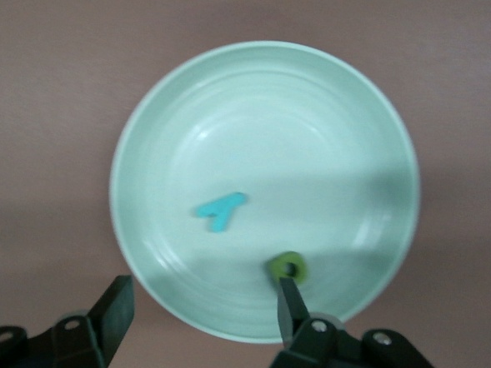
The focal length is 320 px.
1. distance from fingertips to the green plate at (273,122)?
about 12.0cm
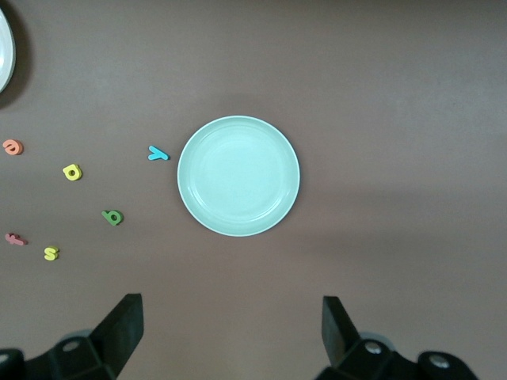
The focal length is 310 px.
2. distance from fingertips to the blue plate at (238,168)?
about 36.4cm
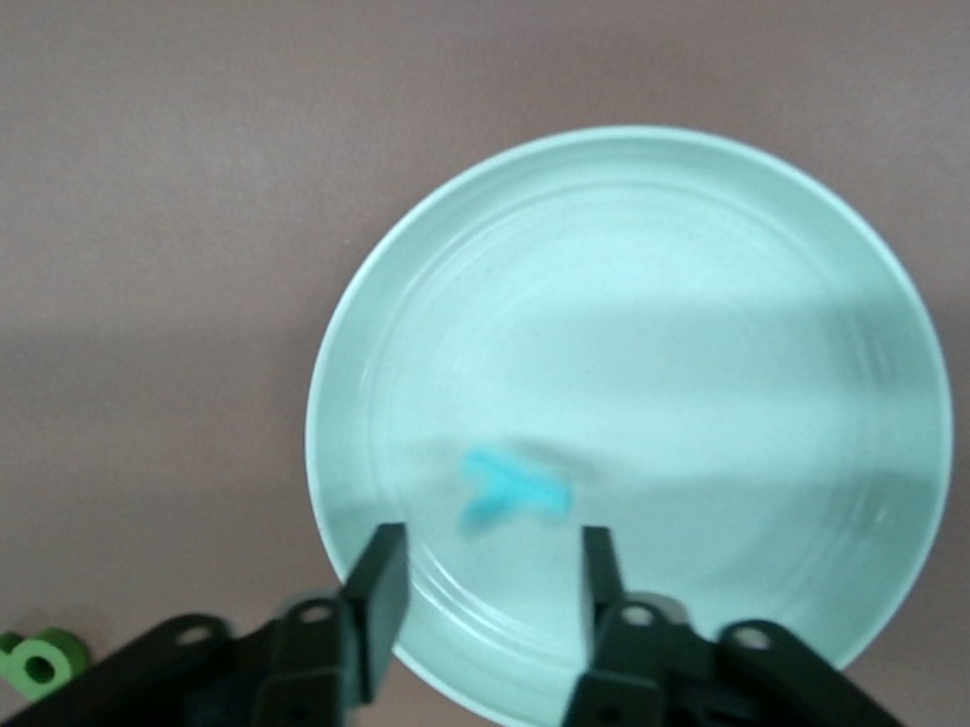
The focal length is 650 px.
3. distance from fingertips to the green plate at (648,310)?
about 9.4cm
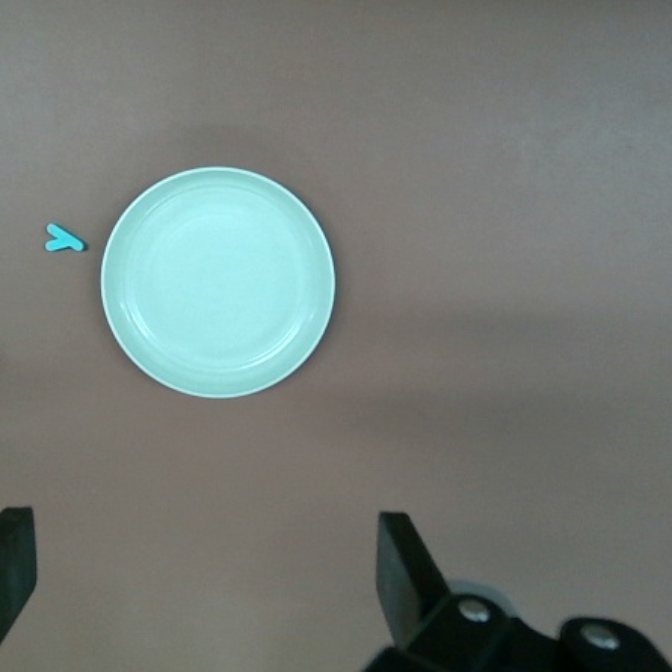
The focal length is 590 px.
4. distance from fingertips to the blue plate at (218,265)?
about 36.4cm
